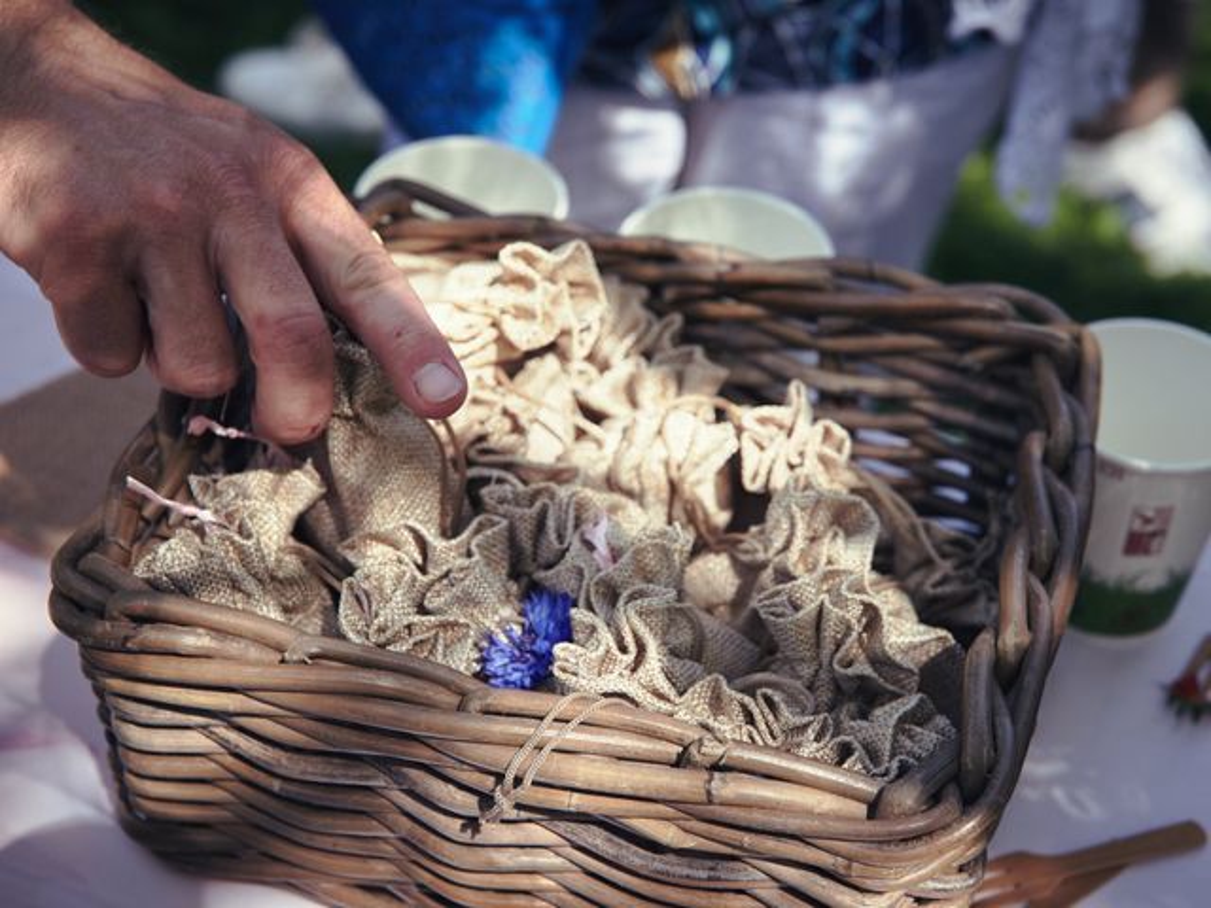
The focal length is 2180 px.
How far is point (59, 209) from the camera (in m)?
0.71
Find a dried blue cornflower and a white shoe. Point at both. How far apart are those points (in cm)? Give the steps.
Dried blue cornflower: pixel (528, 642), depth ≈ 72.1 cm
White shoe: pixel (305, 87), depth ≈ 180.4 cm
Offset across the image ≈ 42.7 cm
Depth offset = 180.4 − 72.1 = 108.3 cm
Distance = √(offset across the image² + depth offset²) = √(42.7² + 108.3²) = 116.4 cm
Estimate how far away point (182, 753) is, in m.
0.70
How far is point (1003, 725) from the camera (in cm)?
65.0
